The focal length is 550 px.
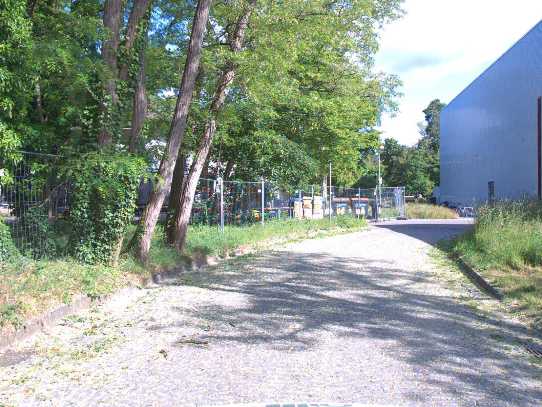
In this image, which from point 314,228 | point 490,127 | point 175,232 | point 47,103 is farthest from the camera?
point 490,127

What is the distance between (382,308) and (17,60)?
5.62 metres

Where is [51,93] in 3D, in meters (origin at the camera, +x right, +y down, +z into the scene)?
(-6.75, -3.22, 16.94)

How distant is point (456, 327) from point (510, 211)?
967 centimetres

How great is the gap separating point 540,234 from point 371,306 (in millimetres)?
5557

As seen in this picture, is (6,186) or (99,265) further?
(99,265)

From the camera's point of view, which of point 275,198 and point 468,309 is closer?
point 468,309

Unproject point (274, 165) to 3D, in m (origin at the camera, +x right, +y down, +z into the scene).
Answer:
(0.14, -1.40, 21.16)

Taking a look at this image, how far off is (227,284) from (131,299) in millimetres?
1804

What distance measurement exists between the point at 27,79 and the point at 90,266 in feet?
10.7

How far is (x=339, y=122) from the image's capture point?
33559 mm

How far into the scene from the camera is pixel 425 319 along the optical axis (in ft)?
22.4

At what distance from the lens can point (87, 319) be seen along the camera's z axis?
7051 mm

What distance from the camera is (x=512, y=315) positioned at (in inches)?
289

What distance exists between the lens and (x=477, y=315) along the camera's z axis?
7.11 meters

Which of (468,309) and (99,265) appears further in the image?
(99,265)

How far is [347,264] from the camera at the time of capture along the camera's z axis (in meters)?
12.1

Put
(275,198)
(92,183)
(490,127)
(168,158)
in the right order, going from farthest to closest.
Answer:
(490,127) → (275,198) → (168,158) → (92,183)

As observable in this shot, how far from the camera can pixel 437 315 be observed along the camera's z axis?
23.3 ft

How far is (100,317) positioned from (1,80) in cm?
305

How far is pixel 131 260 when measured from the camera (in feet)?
33.0

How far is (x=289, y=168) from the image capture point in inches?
832

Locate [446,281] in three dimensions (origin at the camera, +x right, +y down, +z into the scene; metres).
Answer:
(3.25, 1.37, 10.10)
